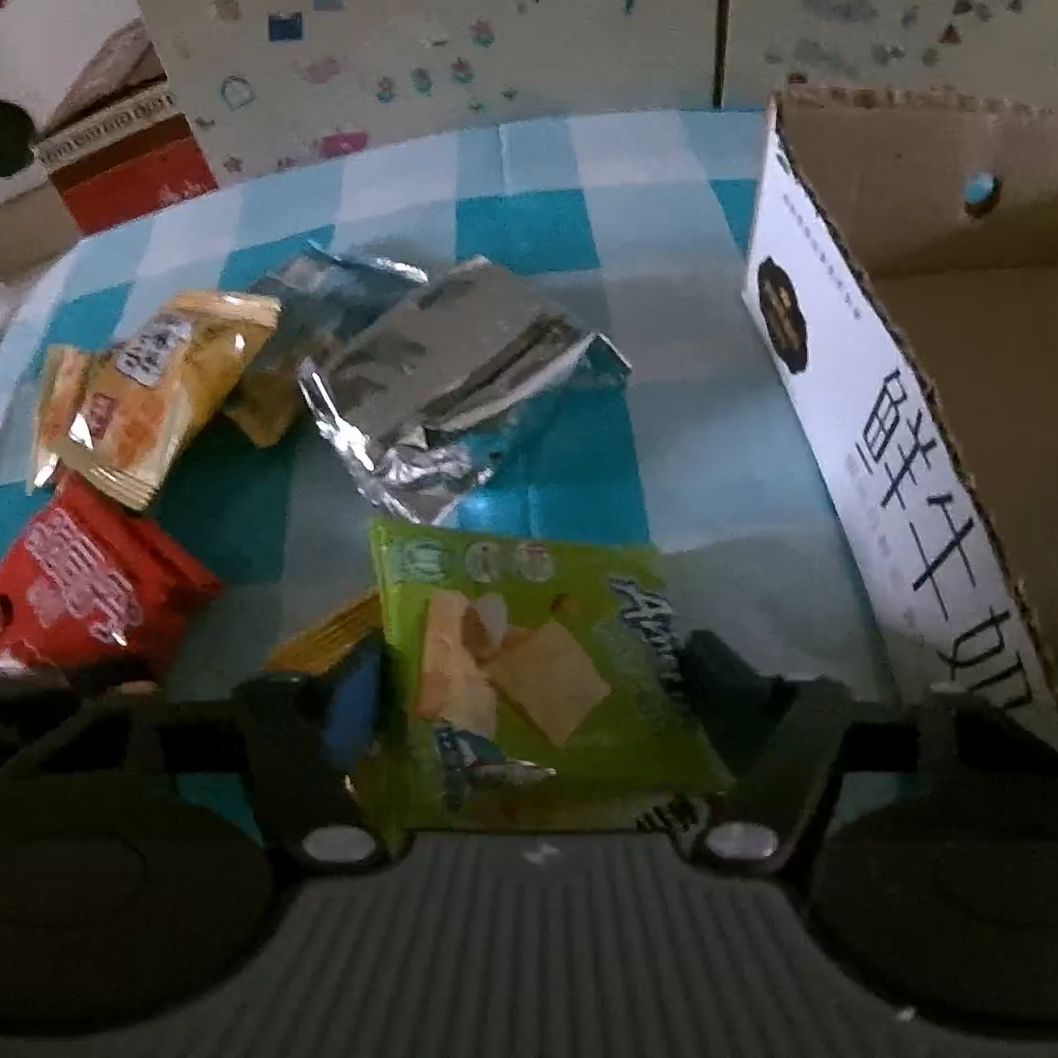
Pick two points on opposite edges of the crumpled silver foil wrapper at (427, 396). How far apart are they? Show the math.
True span ~ 7.7 cm
Edges: (344, 461), (549, 302)
Span in the image = sqrt((549 - 344)**2 + (461 - 302)**2) = 259 px
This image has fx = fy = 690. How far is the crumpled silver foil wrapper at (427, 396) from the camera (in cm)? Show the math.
Depth = focal length * true span / span in the image = 690 * 7.7 / 259 = 20.5 cm
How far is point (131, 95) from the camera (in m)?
0.389
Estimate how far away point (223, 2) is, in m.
0.222
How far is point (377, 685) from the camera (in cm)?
11.9
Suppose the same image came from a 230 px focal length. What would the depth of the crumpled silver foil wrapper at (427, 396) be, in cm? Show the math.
Depth = focal length * true span / span in the image = 230 * 7.7 / 259 = 6.8 cm
